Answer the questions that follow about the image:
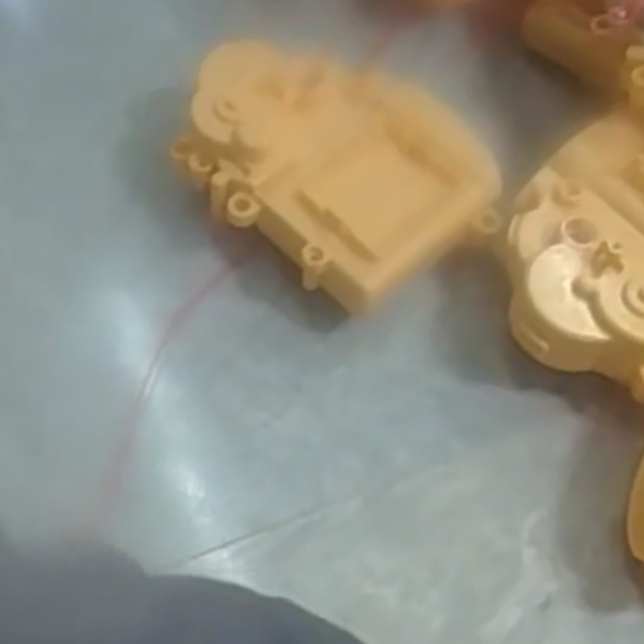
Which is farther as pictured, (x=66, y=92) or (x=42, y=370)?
(x=66, y=92)

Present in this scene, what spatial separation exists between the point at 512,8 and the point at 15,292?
0.21 metres

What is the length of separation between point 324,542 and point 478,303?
9.2 cm

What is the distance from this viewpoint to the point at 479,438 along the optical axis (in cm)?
32.3

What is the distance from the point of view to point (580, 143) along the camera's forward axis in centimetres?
34.3

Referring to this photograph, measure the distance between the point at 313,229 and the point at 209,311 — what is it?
1.79 inches

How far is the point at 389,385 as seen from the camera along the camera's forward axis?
0.33 m

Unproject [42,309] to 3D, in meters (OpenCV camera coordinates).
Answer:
(-0.089, -0.004, 0.341)

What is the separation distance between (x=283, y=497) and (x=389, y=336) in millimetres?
61

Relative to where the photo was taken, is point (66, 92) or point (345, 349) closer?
point (345, 349)

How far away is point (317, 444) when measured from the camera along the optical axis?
12.62 inches

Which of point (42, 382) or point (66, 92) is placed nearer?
point (42, 382)

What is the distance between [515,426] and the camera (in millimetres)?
325

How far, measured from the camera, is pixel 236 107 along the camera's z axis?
0.33 metres

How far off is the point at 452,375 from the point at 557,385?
0.03m

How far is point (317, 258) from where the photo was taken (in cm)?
31.8

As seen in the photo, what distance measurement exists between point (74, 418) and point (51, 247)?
61mm

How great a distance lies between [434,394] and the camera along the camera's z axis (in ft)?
1.08

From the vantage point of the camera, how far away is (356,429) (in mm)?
323

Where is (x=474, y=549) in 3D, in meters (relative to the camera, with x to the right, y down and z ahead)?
(0.042, 0.063, 0.305)

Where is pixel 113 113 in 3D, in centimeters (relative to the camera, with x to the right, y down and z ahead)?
(-7.5, -7.5, 38.1)
